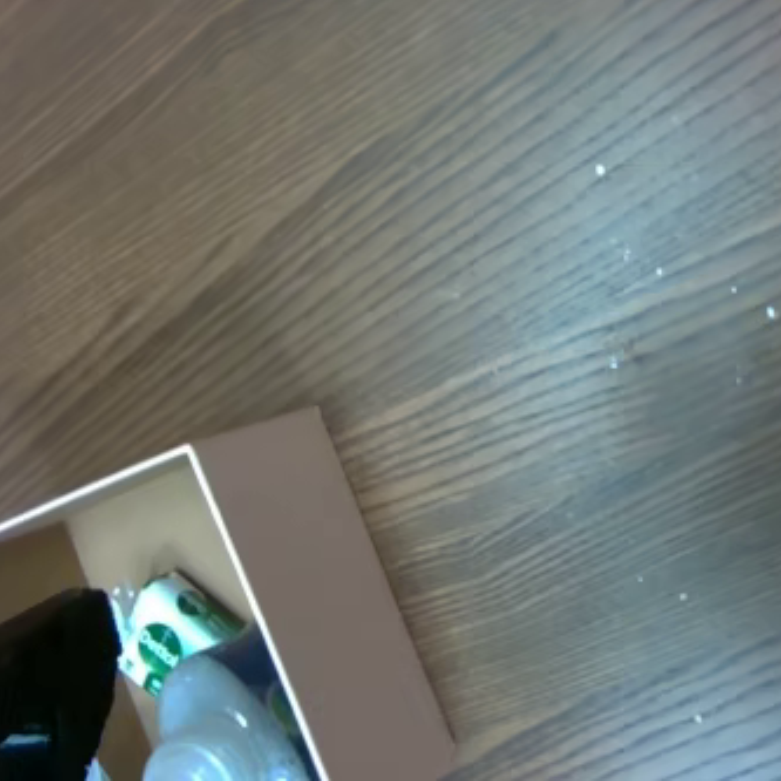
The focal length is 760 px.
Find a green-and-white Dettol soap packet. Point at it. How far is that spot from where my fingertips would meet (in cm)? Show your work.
Where the fingertips would meet: at (465, 635), depth ~ 9.5 cm
Green-and-white Dettol soap packet: at (174, 627), depth ~ 39.1 cm
Forward = object depth - fingertip depth = 39.1 - 9.5 = 29.6 cm
Right of the fingertips ~ -15.1 cm
Down from the fingertips ~ 10.5 cm
Distance = sqrt(forward**2 + right**2 + down**2) = sqrt(29.6**2 + (-15.1)**2 + 10.5**2) = 34.8 cm
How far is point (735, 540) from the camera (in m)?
0.34
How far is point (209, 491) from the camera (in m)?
0.29
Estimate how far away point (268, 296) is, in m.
0.40
